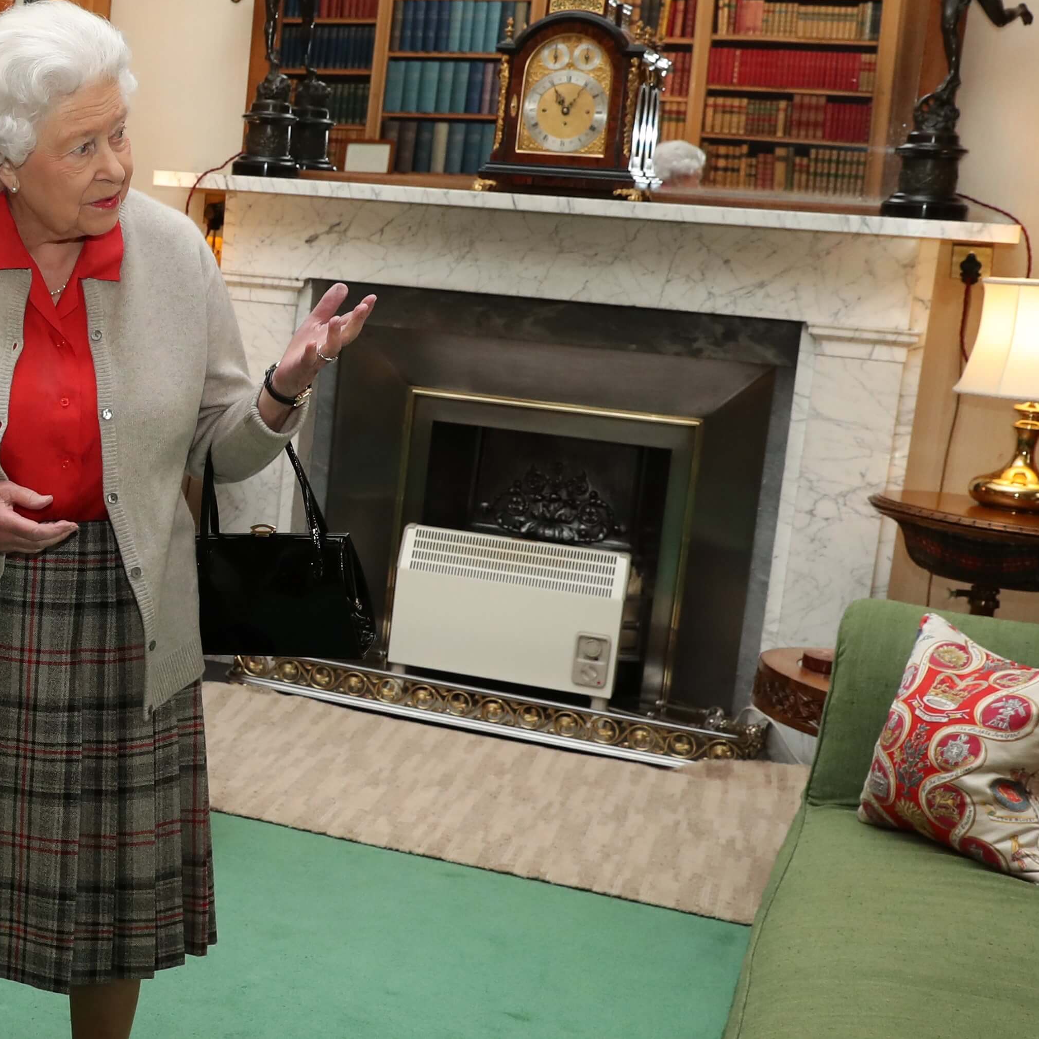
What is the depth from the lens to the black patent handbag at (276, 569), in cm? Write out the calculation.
Opposite edges: (286, 443), (285, 656)
Physical size parallel to the image plane ~ 26.1 cm
Size in pixels = sqrt((286 - 285)**2 + (656 - 443)**2) = 213 px
Focal length ~ 1490 px
Distance from the camera = focal length * physical size / size in pixels = 1490 * 26.1 / 213 = 182.6 cm
